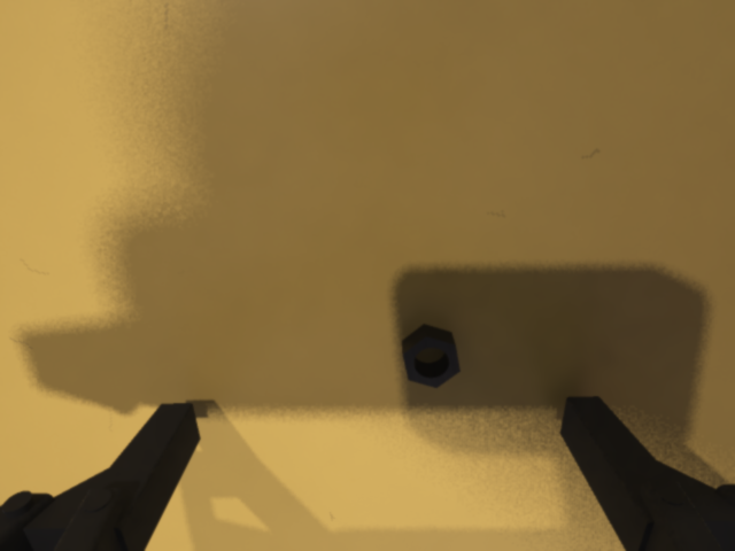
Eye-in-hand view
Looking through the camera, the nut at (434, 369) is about 0.11 m away.
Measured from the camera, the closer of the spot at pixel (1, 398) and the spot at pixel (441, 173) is the spot at pixel (441, 173).
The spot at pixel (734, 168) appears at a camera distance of 0.09 m.
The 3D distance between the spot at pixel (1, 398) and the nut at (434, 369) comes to 0.12 m.
